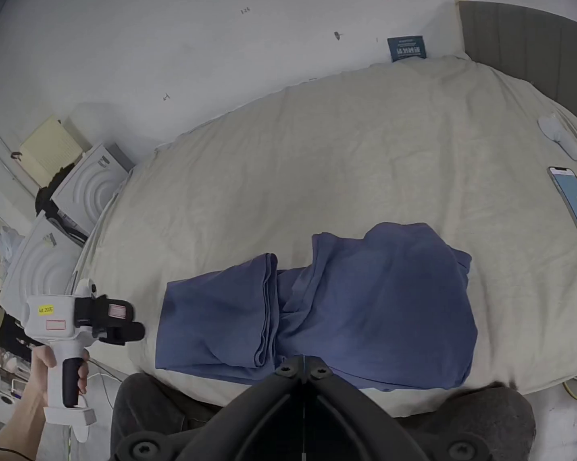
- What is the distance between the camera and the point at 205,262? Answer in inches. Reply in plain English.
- That's 15.1 in.
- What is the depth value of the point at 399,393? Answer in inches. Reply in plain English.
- That's 6.7 in.
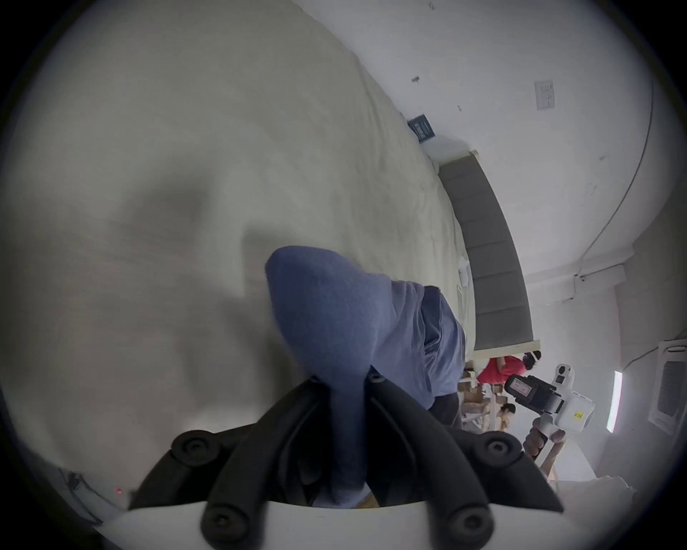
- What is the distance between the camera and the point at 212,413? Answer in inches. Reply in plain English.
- That's 3.6 in.
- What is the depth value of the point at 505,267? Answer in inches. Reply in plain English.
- That's 29.1 in.
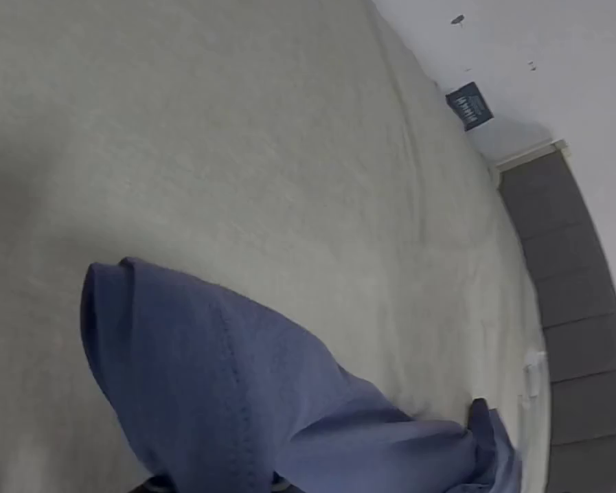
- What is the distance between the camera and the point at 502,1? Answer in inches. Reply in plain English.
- That's 37.6 in.
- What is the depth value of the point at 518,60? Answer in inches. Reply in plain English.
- That's 43.6 in.
